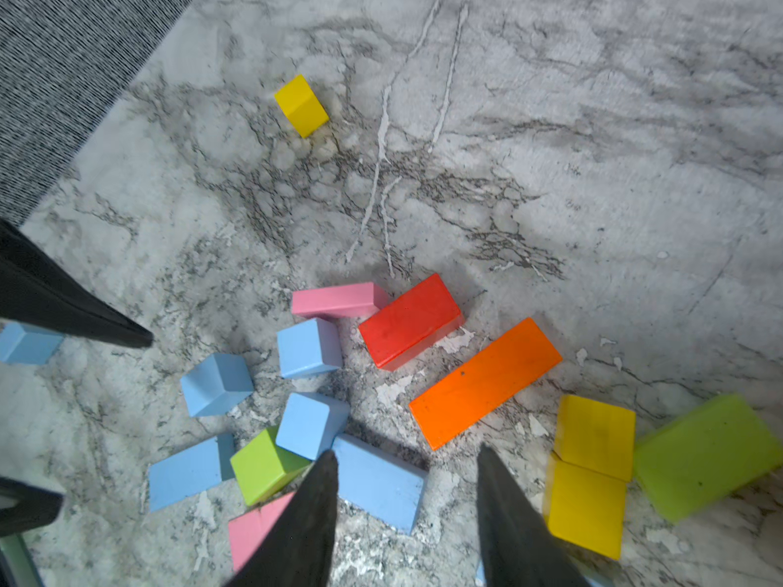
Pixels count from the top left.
The forward distance from the fingertips along the gripper's pointing direction to the blue block @ <197, 468> is 9 centimeters.
To bring the tool in line with the blue brick @ <309, 343>, nudge it left.
In the end effector's own frame, reaching the yellow cube @ <296, 98> takes a move of 10 centimeters to the left, 9 centimeters up and 27 centimeters forward.
